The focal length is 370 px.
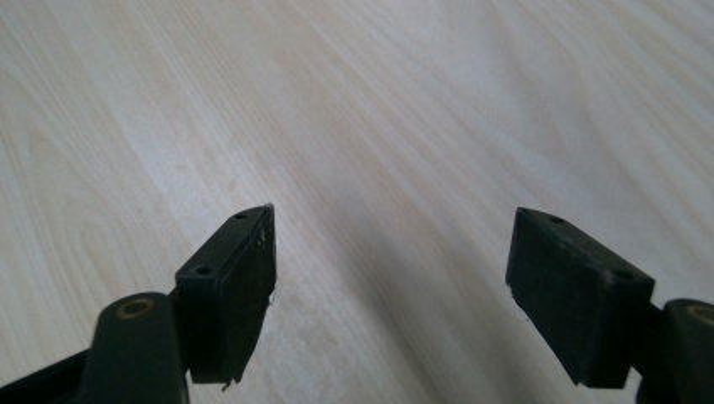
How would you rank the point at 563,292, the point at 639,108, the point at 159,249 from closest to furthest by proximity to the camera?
the point at 563,292
the point at 639,108
the point at 159,249

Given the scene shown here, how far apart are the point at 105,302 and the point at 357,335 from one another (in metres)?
0.105

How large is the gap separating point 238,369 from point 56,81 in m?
0.172

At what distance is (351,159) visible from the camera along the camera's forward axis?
140 millimetres

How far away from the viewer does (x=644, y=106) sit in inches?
4.94

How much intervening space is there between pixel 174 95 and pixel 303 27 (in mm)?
63

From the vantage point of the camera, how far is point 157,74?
0.523 feet

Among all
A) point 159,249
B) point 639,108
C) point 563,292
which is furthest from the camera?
point 159,249

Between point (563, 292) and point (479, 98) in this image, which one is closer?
point (563, 292)

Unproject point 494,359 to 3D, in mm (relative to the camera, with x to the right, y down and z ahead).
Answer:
(47, 53, 123)

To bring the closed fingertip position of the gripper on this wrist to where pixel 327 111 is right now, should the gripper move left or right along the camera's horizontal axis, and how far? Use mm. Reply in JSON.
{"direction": "left", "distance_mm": 20}

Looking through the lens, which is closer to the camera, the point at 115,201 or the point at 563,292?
the point at 563,292

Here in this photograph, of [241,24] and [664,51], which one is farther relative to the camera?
[241,24]

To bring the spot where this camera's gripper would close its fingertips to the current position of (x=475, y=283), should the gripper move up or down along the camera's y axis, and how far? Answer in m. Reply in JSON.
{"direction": "down", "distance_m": 0.022}

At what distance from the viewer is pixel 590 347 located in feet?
0.223

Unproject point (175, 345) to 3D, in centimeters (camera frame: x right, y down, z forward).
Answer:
(-2.8, 2.2, 5.6)

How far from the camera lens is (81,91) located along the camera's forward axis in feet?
0.540

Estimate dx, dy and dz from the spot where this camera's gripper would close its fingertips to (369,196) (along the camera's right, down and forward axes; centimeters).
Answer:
(-0.4, -0.9, 2.5)

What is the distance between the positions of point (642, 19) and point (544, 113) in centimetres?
4.8

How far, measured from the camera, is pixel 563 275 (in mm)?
75

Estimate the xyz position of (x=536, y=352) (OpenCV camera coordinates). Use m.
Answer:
(0.060, 0.050, 0.121)

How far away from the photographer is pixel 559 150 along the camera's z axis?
0.420 ft

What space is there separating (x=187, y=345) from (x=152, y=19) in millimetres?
158

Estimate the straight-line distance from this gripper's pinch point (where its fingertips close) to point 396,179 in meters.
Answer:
0.029

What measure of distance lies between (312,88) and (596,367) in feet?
0.415

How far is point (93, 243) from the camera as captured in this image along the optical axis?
0.153 m

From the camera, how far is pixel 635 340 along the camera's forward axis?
6.6cm
